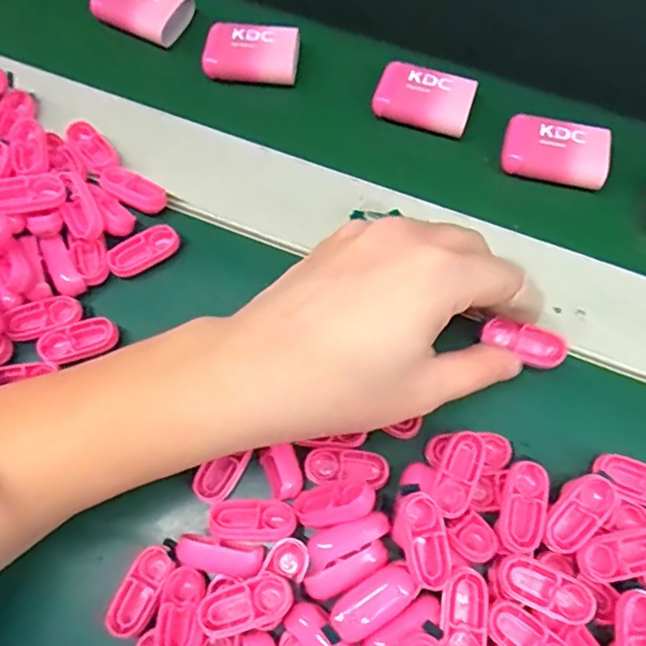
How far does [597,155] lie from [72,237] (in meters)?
0.26

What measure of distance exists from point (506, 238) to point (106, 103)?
218mm

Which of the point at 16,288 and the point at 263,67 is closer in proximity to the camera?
the point at 16,288

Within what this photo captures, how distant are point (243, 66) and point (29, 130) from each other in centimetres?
11.6

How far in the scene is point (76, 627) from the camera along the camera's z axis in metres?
0.24

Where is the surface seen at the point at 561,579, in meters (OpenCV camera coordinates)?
(0.088, 0.094, 0.216)

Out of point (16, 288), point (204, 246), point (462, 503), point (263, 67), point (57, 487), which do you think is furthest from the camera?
point (263, 67)

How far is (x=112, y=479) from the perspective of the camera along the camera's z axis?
198mm

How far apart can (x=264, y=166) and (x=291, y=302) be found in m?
0.12

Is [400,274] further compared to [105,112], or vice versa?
[105,112]

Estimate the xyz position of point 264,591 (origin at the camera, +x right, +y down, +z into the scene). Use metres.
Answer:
(-0.022, 0.101, 0.221)

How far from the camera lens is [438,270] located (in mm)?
194

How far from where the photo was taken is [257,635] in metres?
0.22

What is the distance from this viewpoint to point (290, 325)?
0.20m

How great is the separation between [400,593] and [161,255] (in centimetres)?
17.7

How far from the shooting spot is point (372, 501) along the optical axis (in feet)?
0.74

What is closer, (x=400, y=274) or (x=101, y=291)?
(x=400, y=274)

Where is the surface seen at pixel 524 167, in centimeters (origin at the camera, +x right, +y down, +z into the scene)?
(10.3, -7.9, 30.0)

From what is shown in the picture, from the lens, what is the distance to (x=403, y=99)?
1.010ft

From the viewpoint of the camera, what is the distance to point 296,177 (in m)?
0.30

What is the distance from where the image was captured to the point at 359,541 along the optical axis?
8.93 inches

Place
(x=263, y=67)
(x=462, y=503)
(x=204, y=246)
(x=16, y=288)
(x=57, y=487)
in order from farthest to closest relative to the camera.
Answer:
(x=263, y=67) > (x=204, y=246) > (x=16, y=288) > (x=462, y=503) > (x=57, y=487)

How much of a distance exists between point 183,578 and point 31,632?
6.4cm
